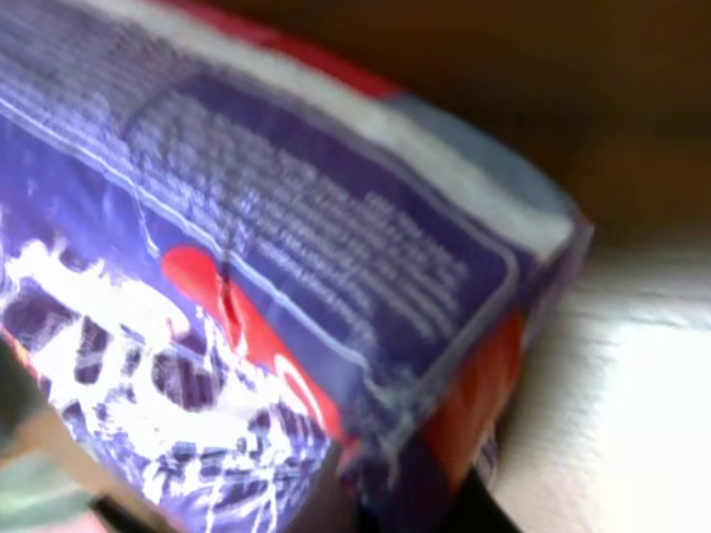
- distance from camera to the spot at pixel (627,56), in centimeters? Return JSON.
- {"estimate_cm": 6.9}
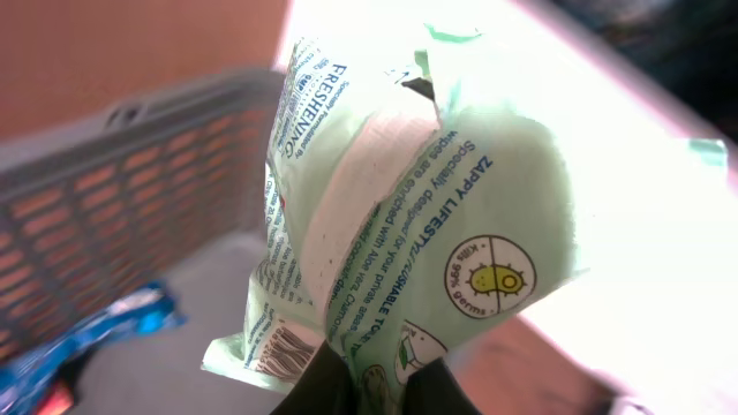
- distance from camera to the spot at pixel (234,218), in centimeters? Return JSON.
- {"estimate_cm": 46.8}
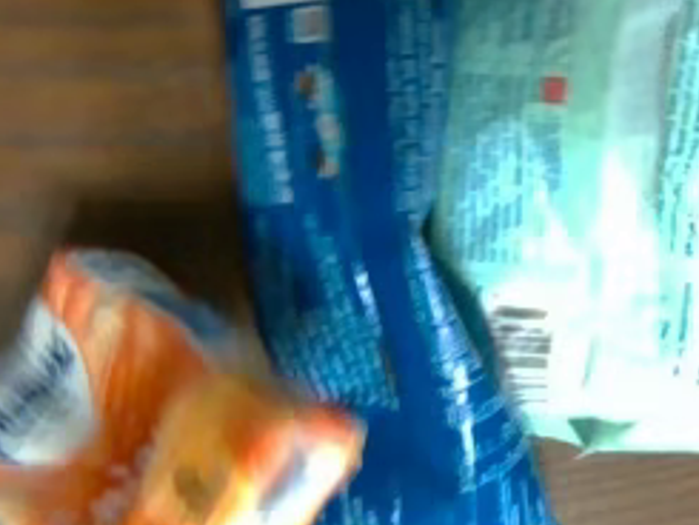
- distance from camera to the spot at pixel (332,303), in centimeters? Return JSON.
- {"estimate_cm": 18.8}
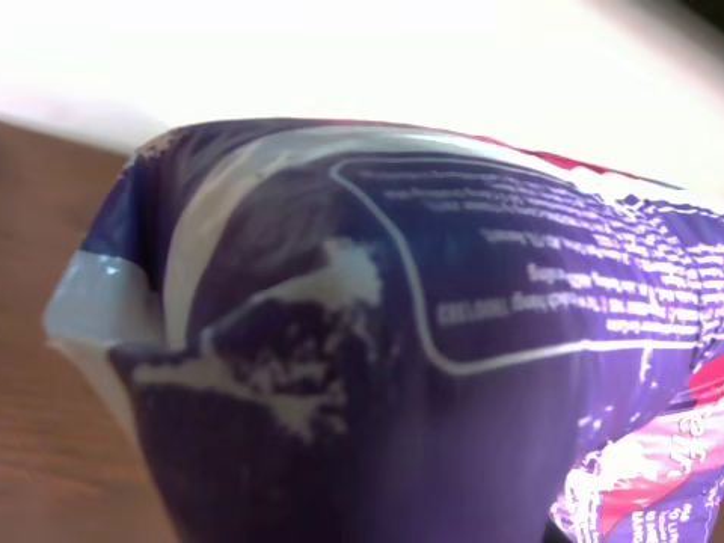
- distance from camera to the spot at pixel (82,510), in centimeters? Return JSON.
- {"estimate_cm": 38.7}
